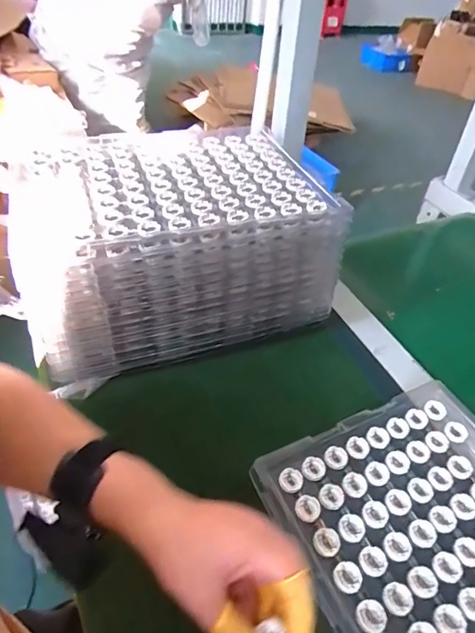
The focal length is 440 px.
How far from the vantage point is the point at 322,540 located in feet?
1.297

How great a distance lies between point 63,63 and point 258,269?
2.385m

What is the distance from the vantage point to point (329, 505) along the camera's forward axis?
421mm

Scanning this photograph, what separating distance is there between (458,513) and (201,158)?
494 mm

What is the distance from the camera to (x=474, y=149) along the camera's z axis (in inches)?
35.75

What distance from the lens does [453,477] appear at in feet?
1.478

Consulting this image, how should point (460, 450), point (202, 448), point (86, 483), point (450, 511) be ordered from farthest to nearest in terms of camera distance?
point (202, 448)
point (460, 450)
point (450, 511)
point (86, 483)

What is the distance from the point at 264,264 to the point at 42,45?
2.362 meters

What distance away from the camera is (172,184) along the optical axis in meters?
0.513

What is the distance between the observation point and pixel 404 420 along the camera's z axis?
1.625ft

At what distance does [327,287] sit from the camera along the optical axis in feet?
1.821

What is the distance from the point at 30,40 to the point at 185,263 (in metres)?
2.559

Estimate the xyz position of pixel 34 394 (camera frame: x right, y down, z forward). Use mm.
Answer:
(-162, 62, 349)

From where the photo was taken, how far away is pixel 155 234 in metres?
0.433

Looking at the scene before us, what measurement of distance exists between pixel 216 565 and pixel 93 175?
432mm

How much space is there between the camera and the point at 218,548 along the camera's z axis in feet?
0.948

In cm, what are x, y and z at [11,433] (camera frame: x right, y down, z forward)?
(-17.2, 8.9, 33.3)

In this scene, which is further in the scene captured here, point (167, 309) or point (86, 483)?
point (167, 309)

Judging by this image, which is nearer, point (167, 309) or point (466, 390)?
point (167, 309)

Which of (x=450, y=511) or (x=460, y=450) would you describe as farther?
(x=460, y=450)

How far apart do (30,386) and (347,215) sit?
13.96 inches

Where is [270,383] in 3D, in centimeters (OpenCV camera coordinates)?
(4.1, 8.2, 53.4)

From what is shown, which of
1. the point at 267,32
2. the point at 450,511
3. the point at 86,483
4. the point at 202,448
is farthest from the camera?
the point at 267,32
